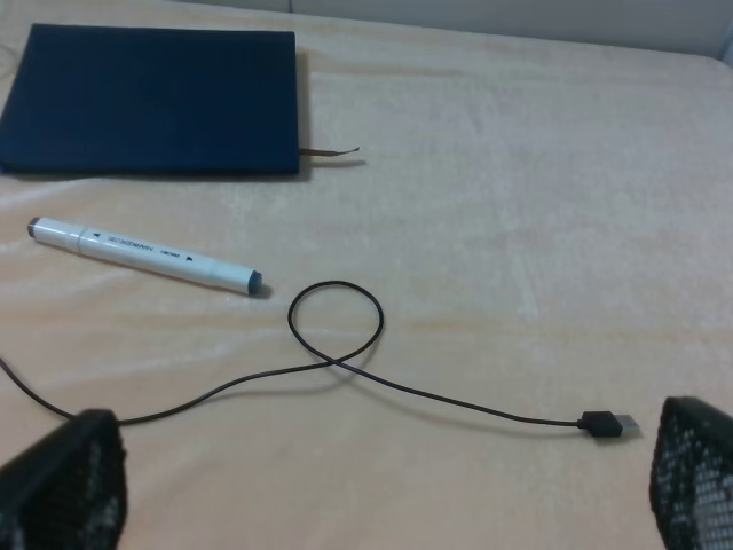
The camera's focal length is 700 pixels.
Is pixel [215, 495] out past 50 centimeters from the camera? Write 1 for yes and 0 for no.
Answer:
0
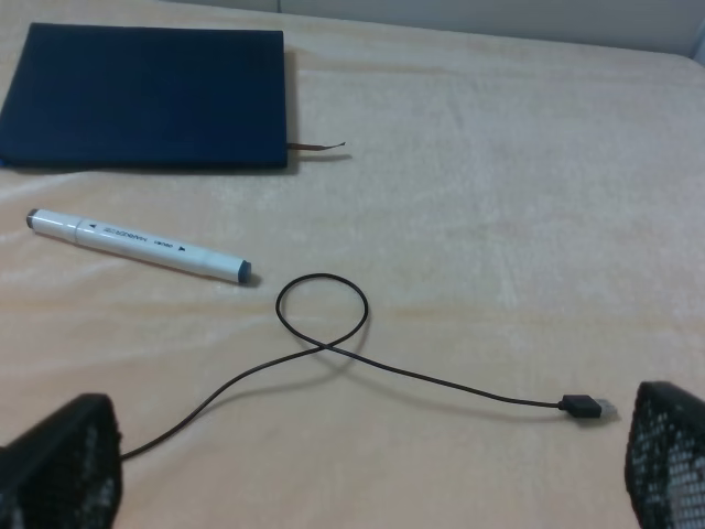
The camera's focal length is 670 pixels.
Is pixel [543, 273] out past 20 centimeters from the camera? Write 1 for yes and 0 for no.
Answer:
1
